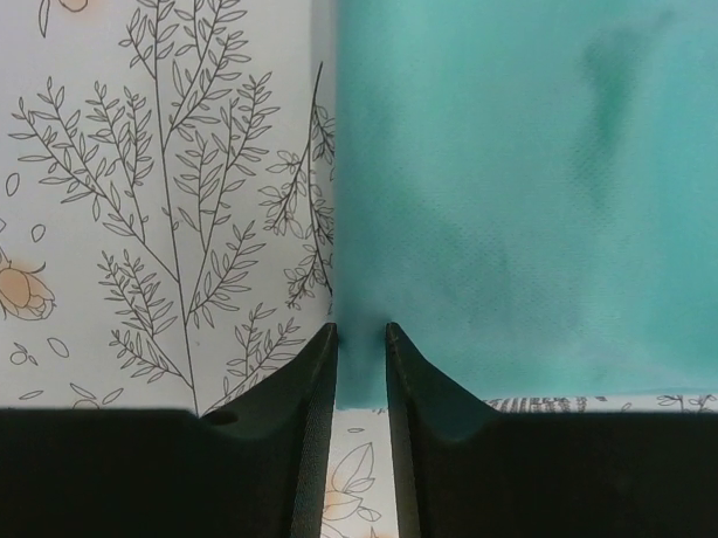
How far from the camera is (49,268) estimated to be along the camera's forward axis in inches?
5.76

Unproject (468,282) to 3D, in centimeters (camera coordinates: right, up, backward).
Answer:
(3.7, -0.5, -15.6)

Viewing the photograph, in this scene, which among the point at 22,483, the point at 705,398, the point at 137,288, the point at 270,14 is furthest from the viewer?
the point at 705,398

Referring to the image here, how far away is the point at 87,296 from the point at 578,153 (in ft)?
0.54

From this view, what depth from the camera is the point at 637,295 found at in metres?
0.16

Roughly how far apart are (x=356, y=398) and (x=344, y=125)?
95mm

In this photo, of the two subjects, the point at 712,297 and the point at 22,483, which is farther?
the point at 712,297

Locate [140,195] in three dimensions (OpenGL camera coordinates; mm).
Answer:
(-67, 23, -142)

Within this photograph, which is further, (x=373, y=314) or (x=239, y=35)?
(x=373, y=314)

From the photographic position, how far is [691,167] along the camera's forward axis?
0.15 m

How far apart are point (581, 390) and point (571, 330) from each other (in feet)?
0.09

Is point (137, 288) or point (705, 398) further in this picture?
point (705, 398)

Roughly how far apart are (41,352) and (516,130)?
0.566ft

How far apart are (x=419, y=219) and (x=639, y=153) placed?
0.07 meters

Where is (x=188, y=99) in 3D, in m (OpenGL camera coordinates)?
(-0.050, 0.049, -0.135)

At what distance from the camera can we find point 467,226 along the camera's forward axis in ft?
0.49

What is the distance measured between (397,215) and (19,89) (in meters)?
0.12

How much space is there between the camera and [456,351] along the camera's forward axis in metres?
0.16

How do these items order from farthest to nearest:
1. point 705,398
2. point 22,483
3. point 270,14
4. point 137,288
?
point 705,398 > point 137,288 > point 270,14 > point 22,483

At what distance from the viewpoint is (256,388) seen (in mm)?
91

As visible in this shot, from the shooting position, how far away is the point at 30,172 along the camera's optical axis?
137mm

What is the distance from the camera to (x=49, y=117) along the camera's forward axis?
0.13 metres

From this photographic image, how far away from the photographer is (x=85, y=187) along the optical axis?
14.0cm
